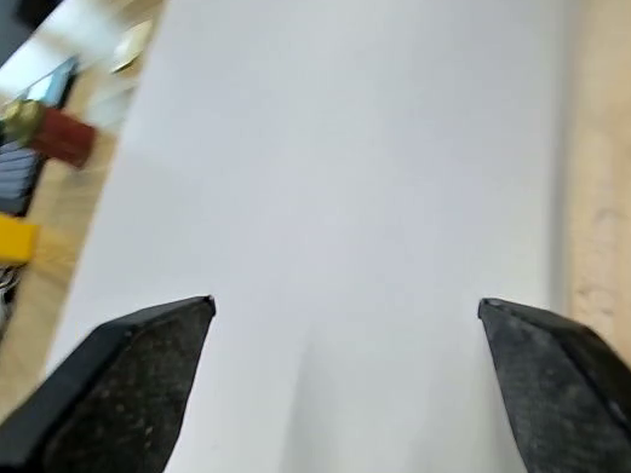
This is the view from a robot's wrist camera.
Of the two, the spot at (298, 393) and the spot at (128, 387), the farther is the spot at (298, 393).
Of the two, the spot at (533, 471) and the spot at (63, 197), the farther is the spot at (63, 197).
